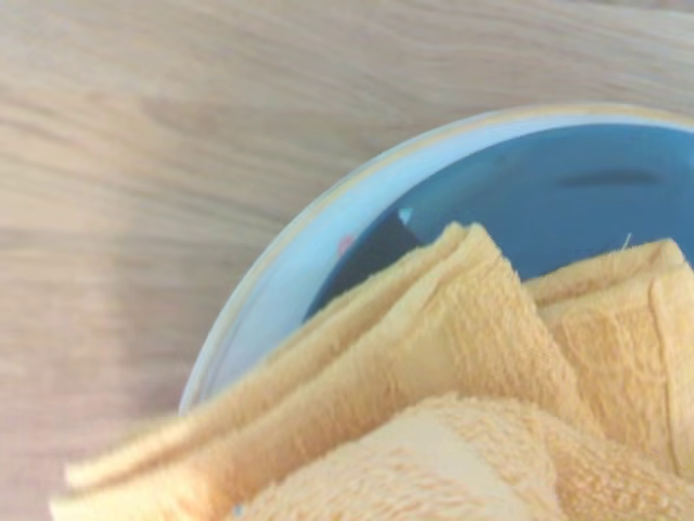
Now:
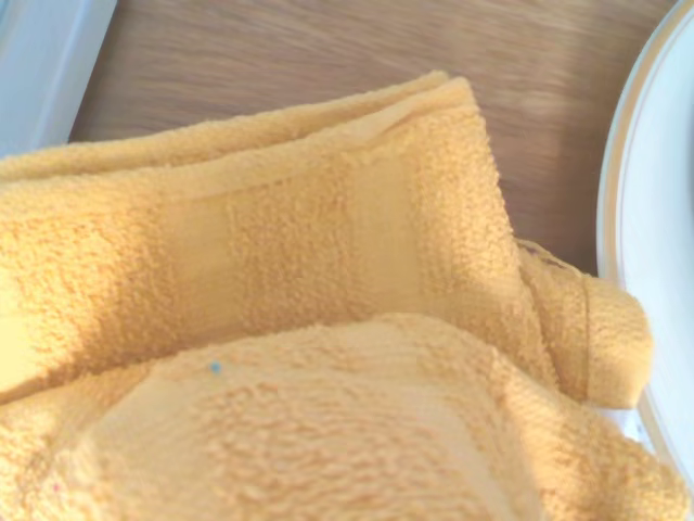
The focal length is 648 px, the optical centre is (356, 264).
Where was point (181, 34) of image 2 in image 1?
out of view
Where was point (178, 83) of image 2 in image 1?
out of view
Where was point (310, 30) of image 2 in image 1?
out of view
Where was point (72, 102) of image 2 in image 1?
out of view
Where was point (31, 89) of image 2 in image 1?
out of view
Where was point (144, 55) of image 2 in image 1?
out of view
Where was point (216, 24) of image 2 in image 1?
out of view
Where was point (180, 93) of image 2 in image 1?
out of view
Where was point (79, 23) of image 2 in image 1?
out of view
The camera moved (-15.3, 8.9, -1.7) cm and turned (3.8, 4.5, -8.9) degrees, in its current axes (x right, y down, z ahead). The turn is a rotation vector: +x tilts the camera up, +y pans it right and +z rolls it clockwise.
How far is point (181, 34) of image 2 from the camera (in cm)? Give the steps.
Match in image 1: out of view, so can't triangulate
Depth ≈ 19.9 cm
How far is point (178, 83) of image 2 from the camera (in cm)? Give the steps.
Match in image 1: out of view, so can't triangulate
Depth ≈ 19.6 cm
